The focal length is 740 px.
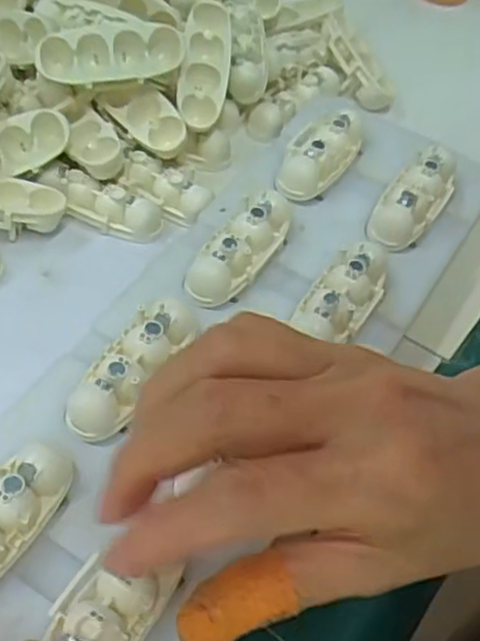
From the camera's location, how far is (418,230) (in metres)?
0.328

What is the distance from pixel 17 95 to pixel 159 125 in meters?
0.065

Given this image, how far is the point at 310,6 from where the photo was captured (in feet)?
1.430

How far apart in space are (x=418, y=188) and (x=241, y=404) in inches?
7.13

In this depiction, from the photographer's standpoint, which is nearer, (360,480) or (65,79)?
(360,480)

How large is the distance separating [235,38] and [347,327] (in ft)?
0.553

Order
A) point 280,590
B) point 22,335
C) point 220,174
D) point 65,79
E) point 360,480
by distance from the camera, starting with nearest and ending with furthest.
point 360,480
point 280,590
point 22,335
point 65,79
point 220,174

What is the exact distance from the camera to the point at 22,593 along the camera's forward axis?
21.6 cm

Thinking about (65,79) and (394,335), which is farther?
(65,79)

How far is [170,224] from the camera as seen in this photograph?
343 millimetres

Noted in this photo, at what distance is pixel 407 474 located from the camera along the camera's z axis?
179 mm

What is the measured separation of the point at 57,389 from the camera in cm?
25.9

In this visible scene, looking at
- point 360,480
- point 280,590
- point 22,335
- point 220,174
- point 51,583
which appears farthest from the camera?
point 220,174

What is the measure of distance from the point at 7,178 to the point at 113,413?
136mm

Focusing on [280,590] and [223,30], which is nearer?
[280,590]

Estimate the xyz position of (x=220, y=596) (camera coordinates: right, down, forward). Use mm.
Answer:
(-5, 76, 198)

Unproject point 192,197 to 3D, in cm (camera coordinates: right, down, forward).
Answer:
(-2.2, -5.5, 33.9)

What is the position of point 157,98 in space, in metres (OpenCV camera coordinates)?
(-0.038, -0.101, 0.346)

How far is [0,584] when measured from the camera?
8.52 inches

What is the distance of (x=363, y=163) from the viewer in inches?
14.19

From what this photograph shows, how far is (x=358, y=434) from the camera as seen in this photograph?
186 mm

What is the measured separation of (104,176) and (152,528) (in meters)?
0.195

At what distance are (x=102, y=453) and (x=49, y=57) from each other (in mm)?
182
